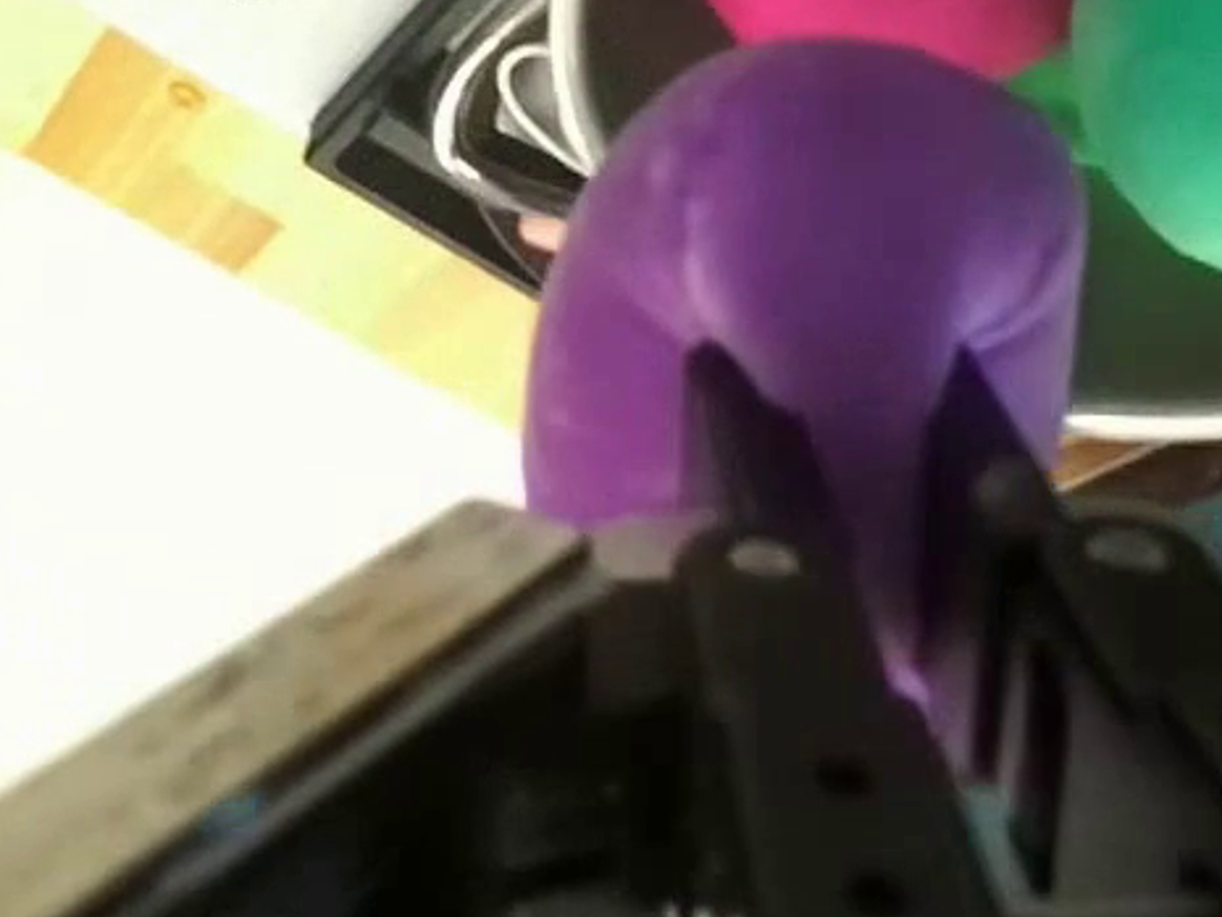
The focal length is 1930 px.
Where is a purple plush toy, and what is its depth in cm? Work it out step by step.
Position in the image: (831, 206)
Opposite edges: (574, 218), (1059, 419)
Size in the image = √((1059 − 574)² + (419 − 218)²) = 525 px
Actual size ≈ 4.5 cm
Distance = focal length × actual size ÷ size in the image = 1930 × 4.5 ÷ 525 = 16.5 cm
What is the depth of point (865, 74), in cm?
16.6
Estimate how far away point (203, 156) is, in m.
0.427
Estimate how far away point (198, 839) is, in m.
0.095
